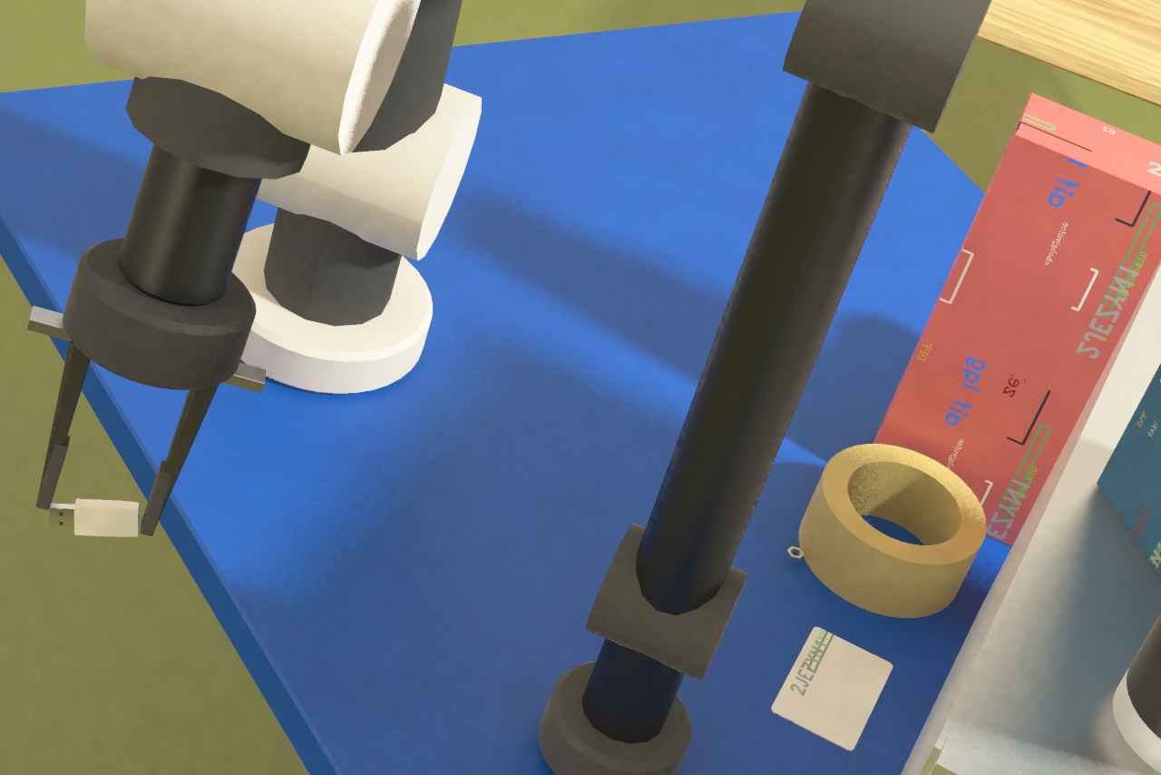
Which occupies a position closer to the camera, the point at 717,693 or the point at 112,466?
the point at 717,693

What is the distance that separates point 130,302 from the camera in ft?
3.61

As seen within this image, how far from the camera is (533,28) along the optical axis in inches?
124.02

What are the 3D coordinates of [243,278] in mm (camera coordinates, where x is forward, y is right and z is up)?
(1572, -216, 70)

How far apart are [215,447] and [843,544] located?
39.2 centimetres

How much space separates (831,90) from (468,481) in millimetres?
572

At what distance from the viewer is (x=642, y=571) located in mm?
1279

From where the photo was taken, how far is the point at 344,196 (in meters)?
1.48

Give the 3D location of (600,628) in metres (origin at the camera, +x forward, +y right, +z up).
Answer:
(1.301, 0.011, -0.128)

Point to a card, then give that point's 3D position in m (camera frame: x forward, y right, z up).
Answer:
[832, 688], at (1.477, 0.151, -0.181)

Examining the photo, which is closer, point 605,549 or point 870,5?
point 870,5

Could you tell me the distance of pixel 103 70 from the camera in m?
2.83

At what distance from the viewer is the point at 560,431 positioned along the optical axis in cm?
159.4

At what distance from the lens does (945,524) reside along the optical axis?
1.58 metres

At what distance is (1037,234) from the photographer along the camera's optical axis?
1.49m

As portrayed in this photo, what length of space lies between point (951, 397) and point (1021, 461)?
63 millimetres

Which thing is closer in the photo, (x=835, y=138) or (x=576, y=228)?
(x=835, y=138)
